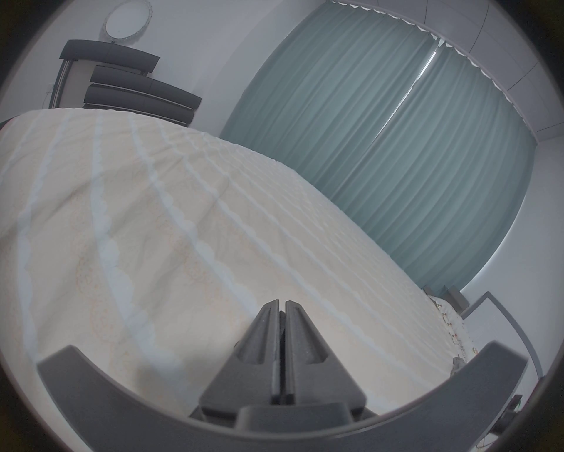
Question: i need the depth for the spot at (283, 151)
Measure in cm. Answer in JSON.
Answer: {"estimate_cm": 146.7}

Question: In terms of distance from the camera, by what margin does the spot at (410, 238) exceed the spot at (284, 280)? Measure in cm. Answer in JSON.
Answer: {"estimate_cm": 90.4}

Question: Report the depth value at the spot at (309, 239). Measure in cm. Answer in JSON.
Answer: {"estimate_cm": 29.2}

Question: Need the closer of the spot at (247, 317) and the spot at (189, 111) to the camera. Answer in JSON.
Answer: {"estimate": "spot at (247, 317)"}

Question: how far is it the spot at (186, 201) to the spot at (410, 238)
Measure in cm. Answer in JSON.
Answer: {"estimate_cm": 153.4}

